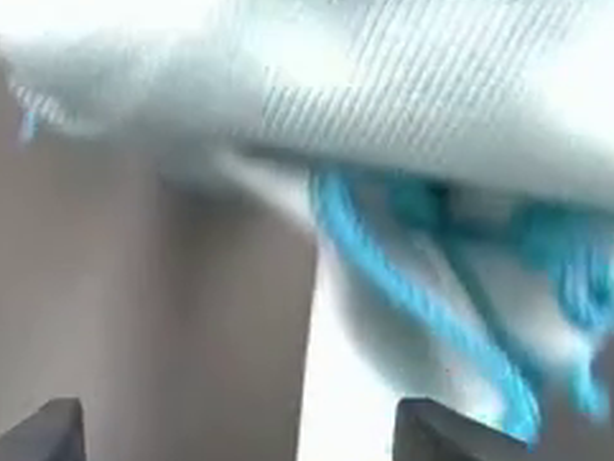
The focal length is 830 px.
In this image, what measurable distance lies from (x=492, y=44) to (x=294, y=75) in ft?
0.081

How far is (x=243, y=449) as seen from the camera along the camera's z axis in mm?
349

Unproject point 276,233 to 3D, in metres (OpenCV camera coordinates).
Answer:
(-0.018, 0.002, 0.445)

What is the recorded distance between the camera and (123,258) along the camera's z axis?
408mm

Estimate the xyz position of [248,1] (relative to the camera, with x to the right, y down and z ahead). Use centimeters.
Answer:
(-0.8, -2.9, 10.8)

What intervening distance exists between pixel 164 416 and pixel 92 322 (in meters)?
0.059

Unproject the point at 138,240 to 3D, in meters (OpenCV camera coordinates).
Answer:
(-0.087, 0.005, 0.419)

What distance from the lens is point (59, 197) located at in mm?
426

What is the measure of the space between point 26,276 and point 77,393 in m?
0.072

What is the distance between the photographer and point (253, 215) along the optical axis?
1.476 ft

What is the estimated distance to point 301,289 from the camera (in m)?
0.423

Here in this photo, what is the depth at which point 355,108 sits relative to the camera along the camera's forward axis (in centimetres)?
11.3

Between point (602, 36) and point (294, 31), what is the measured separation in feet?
0.124

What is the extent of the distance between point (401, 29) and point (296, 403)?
28.3 cm

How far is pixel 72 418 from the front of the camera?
0.307ft

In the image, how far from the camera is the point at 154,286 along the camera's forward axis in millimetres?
400

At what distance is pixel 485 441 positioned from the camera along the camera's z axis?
0.092 m
